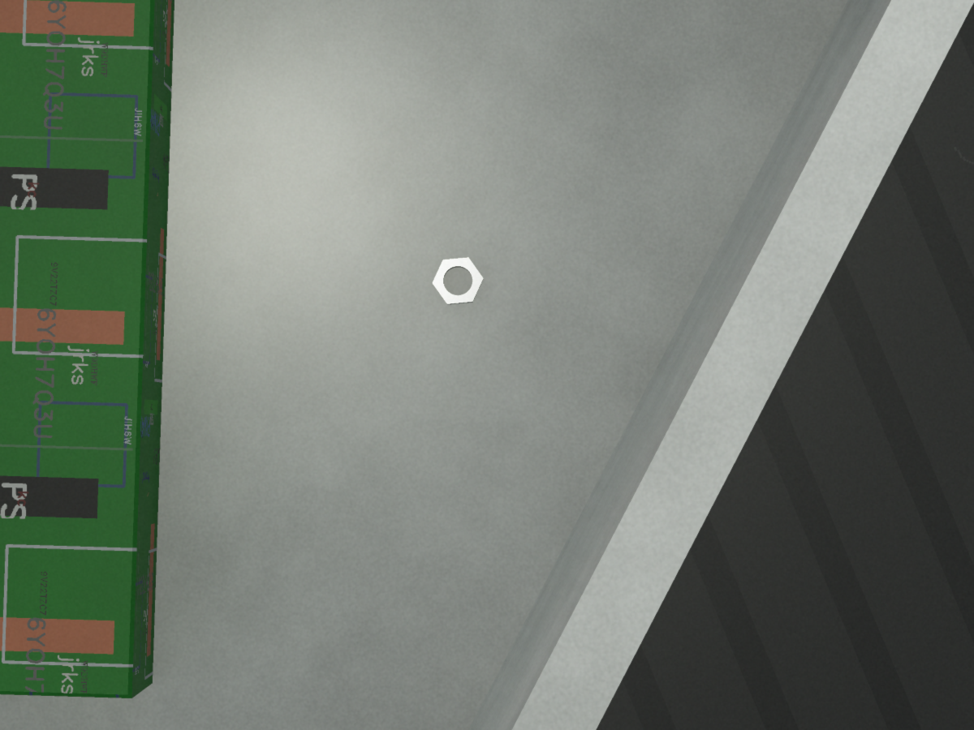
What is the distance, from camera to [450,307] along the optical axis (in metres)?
0.67

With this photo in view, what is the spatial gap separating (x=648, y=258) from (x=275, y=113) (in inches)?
3.46

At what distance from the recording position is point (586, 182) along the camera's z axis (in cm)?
67.5

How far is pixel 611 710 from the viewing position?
67.5 cm

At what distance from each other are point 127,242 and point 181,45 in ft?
0.20

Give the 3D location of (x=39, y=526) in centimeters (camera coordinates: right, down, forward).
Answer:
(-9.2, 3.3, 63.3)

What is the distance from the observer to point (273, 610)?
0.67m

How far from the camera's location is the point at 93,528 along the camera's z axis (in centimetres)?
63.3

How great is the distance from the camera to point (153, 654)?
0.67 m

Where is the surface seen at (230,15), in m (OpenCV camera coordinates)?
(-0.057, -0.077, 0.675)

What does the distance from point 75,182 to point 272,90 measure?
6.0 centimetres

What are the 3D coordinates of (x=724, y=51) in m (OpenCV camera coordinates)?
(0.052, -0.069, 0.675)

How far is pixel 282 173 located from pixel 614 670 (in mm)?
204

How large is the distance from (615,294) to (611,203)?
0.066ft

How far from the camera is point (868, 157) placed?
19.97 inches

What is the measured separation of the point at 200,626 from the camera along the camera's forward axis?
2.207 ft

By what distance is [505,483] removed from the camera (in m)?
0.67

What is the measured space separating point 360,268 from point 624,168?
2.44 inches
